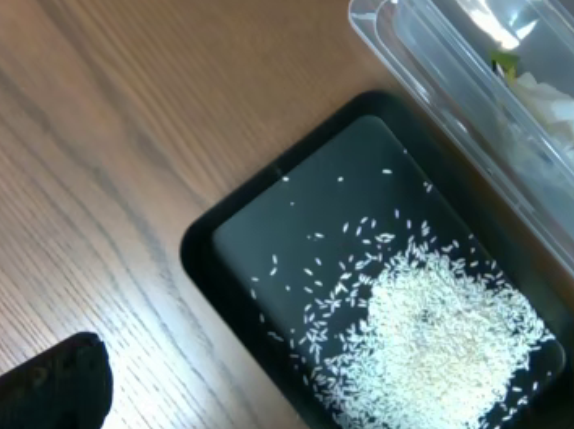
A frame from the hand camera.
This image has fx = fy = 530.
| lateral correction for the black tray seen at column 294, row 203 | Left. |
| fingers to the black tray forward along the gripper's axis | 27.1 cm. |
